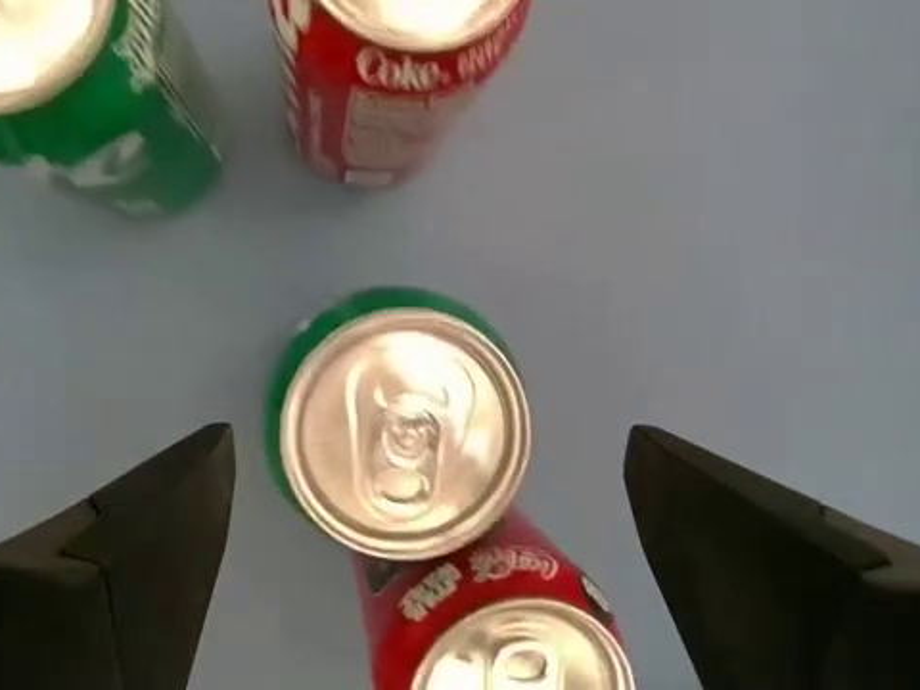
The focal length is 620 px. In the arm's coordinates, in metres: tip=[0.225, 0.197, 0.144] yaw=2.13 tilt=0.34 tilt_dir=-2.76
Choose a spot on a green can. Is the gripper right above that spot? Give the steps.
Green can: pixel (403, 432)
Going straight down, the gripper lands at: (421, 431)
Gap right in the image ≈ -0.004 m
Gap up in the image ≈ -0.001 m
Image right, in the arm's axes = (cos(yaw), sin(yaw)) = (cos(2.13), sin(2.13)) = (-0.531, 0.848)
Image up, in the arm's axes = (-sin(yaw), cos(yaw)) = (-0.848, -0.531)
Move = gap right × image right + gap up × image up = -0.004 × (-0.531, 0.848) + (-0.001) × (-0.848, -0.531) = (0.003, -0.003) m
Goal = tip + move = (0.225, 0.197) + (0.003, -0.003) = (0.228, 0.194) m
Distance to move = √(0.003² + (-0.003)²) = 0.004 m
Lined up (within 0.02 m)? 0.004 < 0.02, so yes
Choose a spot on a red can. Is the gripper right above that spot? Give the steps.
Red can: pixel (505, 633)
Going straight down, the gripper lands at: (421, 431)
Gap right in the image ≈ 0.019 m
Gap up in the image ≈ -0.046 m
Image right, in the arm's axes = (cos(yaw), sin(yaw)) = (cos(2.13), sin(2.13)) = (-0.531, 0.848)
Image up, in the arm's axes = (-sin(yaw), cos(yaw)) = (-0.848, -0.531)
Move = gap right × image right + gap up × image up = 0.019 × (-0.531, 0.848) + (-0.046) × (-0.848, -0.531) = (0.029, 0.041) m
Goal = tip + move = (0.225, 0.197) + (0.029, 0.041) = (0.254, 0.238) m
Distance to move = √(0.029² + 0.041²) = 0.050 m
Lined up (within 0.02 m)? 0.050 ≥ 0.02, so no
